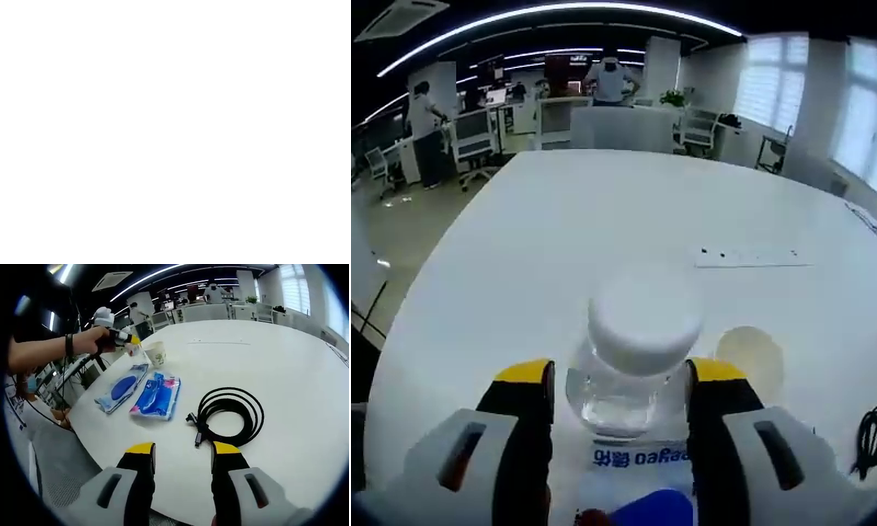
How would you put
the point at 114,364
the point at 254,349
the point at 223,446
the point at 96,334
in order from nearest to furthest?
1. the point at 223,446
2. the point at 96,334
3. the point at 254,349
4. the point at 114,364

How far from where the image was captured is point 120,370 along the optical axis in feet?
1.650

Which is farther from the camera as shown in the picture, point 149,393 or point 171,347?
point 171,347

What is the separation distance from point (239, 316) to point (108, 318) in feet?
10.142

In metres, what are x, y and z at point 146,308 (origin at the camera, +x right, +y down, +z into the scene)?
(-1.479, -3.643, 3.892)

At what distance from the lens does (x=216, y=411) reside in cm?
21.5

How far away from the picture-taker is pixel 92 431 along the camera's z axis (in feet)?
0.831

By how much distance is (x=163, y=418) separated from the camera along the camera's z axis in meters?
0.229

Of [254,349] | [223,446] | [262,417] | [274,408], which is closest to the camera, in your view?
[223,446]

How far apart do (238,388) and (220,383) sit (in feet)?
0.166

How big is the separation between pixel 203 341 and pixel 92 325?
1.528ft

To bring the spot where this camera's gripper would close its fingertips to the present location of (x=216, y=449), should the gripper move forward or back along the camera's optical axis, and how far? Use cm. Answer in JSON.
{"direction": "back", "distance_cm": 3.9}

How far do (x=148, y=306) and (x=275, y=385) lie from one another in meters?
5.491

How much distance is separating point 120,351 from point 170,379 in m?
4.242

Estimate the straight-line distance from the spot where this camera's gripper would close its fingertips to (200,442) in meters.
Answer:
0.060

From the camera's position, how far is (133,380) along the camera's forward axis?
0.362 meters

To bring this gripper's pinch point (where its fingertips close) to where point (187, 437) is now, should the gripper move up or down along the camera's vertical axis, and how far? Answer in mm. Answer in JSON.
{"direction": "down", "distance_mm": 24}

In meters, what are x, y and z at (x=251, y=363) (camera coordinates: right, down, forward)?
(0.220, -0.089, 0.296)

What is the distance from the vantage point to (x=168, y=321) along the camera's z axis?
8.663 feet

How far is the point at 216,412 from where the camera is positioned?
0.699ft

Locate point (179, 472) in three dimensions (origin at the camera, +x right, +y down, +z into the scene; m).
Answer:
(-0.001, 0.125, 0.149)

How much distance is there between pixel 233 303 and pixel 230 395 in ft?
13.834

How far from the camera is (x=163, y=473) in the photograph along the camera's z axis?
0.494 feet

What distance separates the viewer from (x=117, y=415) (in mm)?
276

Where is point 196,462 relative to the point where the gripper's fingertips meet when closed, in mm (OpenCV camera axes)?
(15, 55, 28)

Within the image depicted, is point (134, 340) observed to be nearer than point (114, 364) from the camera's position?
Yes
